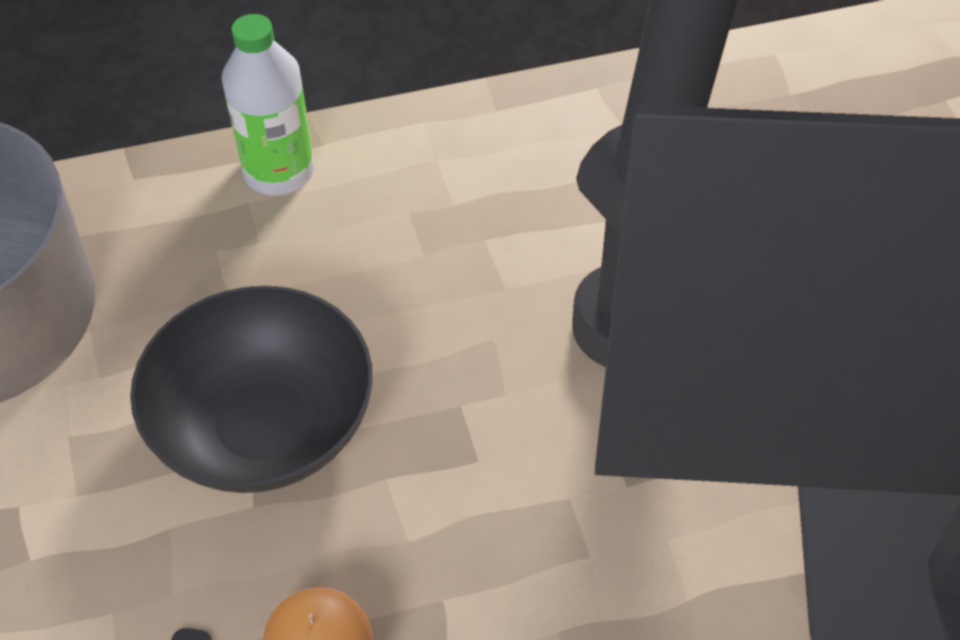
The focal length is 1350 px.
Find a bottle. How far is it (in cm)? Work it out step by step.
Location: (267, 110)
Edge pixels: (229, 111), (303, 97)
Apparent size = √((303 - 229)² + (111 - 97)²) = 75 px
Real size ≈ 5.9 cm
Depth = focal length · real size / apparent size = 1350 · 5.9 / 75 = 106.2 cm
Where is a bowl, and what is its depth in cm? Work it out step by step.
Location: (252, 388)
Edge pixels: (131, 389), (371, 389)
Apparent size = 371 - 131 = 240 px
Real size ≈ 17.0 cm
Depth = focal length · real size / apparent size = 1350 · 17.0 / 240 = 95.6 cm
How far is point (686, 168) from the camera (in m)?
0.632
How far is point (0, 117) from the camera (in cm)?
244.6
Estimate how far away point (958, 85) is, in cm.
120.9
